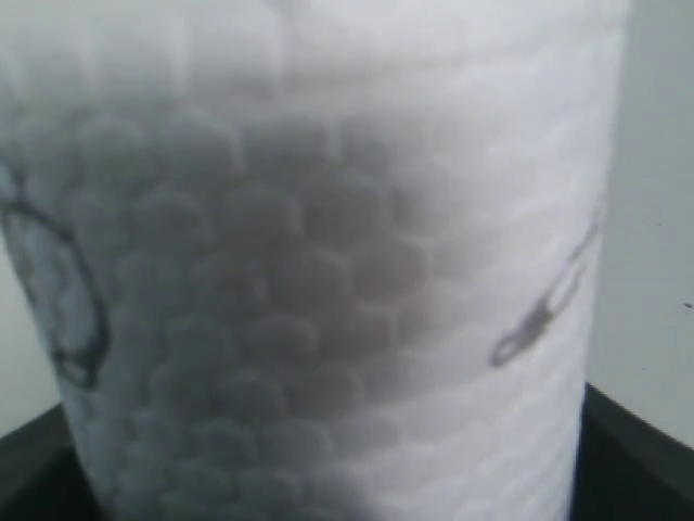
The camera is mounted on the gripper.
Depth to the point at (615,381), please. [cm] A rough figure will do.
Estimated at 55 centimetres.
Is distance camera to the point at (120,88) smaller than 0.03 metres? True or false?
false
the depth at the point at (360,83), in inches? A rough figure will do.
The point at (360,83) sits about 2 inches away.
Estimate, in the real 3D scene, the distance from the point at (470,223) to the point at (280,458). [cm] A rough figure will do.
Best guess: 3 centimetres.
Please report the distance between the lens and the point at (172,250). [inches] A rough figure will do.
Somewhere near 2 inches.
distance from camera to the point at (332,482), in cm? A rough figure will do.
The camera is 6 centimetres from the point at (332,482).
